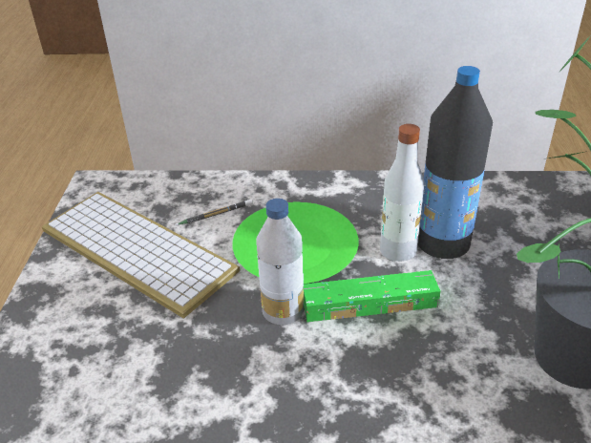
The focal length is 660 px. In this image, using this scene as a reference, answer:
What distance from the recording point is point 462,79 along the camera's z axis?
3.005ft

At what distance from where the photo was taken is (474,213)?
104.5 centimetres

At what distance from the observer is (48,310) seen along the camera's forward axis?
101.0 cm

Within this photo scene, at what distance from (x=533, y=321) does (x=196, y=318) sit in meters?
0.496

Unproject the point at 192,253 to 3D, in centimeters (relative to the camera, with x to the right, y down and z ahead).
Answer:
(-17.1, 5.3, 108.2)

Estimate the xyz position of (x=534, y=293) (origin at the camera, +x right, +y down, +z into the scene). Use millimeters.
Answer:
(362, 109, 1016)

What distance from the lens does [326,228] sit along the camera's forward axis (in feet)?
3.736

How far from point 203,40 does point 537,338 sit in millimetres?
996

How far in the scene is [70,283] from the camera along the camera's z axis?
105.8 centimetres

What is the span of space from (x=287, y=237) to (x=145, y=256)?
1.021ft

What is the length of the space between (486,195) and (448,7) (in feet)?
1.557

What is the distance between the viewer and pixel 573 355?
83.5cm

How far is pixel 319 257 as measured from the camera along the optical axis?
1.086 m

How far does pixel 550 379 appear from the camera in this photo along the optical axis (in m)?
0.891

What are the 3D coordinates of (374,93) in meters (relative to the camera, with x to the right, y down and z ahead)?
(0.188, -0.306, 1.575)

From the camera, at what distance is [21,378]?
909mm

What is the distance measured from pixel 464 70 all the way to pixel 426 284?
312mm
